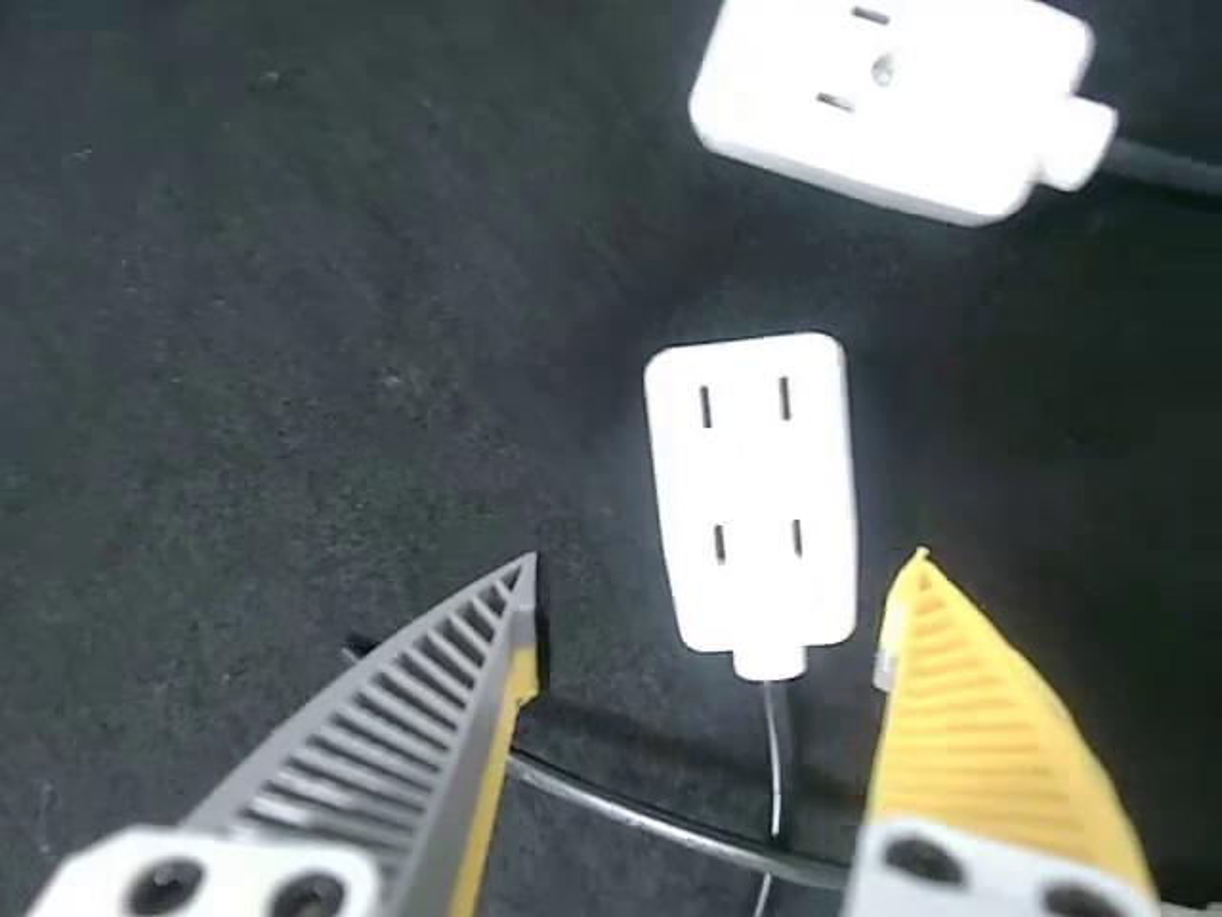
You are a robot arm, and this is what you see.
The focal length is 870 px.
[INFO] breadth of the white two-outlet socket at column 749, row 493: 2.8 cm.
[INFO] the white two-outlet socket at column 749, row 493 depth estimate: 12.4 cm.
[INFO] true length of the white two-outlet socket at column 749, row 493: 4.8 cm.
